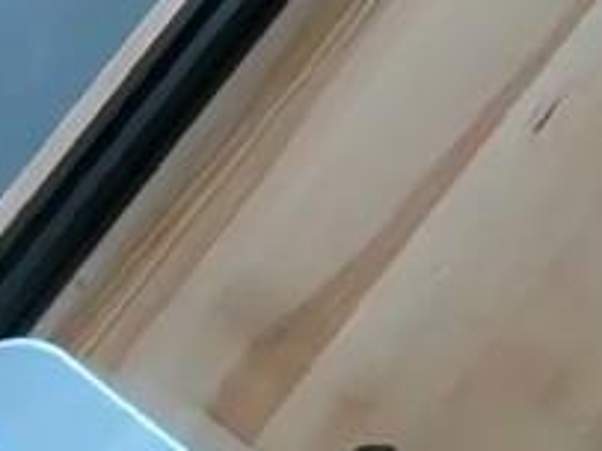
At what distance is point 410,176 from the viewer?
13.27 inches

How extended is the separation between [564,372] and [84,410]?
15.3cm

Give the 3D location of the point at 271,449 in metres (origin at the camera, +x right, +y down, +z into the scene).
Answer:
(-0.010, 0.075, 0.327)

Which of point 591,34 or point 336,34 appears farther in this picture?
point 336,34

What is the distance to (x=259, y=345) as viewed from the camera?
33.9 centimetres

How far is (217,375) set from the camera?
34.2cm

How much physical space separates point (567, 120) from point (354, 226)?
8.2cm

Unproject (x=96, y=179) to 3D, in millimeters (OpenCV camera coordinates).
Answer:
(-70, -15, 366)

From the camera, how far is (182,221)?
0.365 meters

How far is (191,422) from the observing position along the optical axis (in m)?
0.335

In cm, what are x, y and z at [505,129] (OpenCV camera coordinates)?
(7.0, -3.3, 32.9)

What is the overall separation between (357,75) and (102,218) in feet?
0.346

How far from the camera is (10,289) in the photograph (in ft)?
1.210

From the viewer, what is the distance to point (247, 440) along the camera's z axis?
0.331 m

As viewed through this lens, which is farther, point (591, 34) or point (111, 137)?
point (111, 137)

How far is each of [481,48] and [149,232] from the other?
0.136 meters

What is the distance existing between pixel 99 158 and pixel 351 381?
0.121 m

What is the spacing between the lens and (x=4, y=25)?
1.578m

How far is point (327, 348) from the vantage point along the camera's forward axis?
0.330 m

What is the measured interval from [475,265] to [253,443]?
0.096 m
